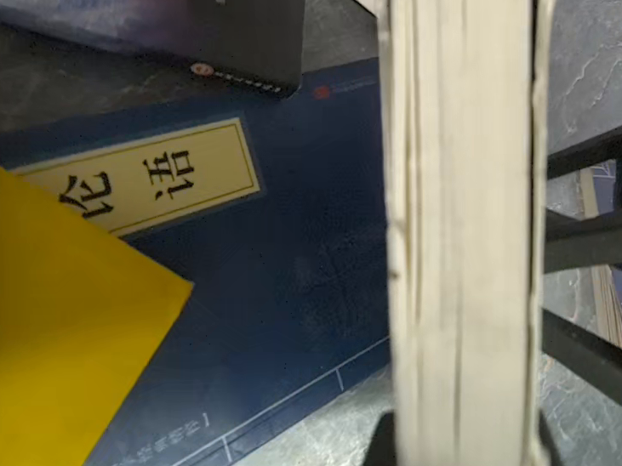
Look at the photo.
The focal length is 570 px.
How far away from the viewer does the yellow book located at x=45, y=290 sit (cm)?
20.8cm
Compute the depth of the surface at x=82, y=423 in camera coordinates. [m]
0.209m
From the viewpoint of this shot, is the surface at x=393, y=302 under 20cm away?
yes
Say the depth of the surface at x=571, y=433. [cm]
33.4cm
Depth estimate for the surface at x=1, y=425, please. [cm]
20.2cm
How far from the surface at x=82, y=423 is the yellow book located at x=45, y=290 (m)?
0.040m
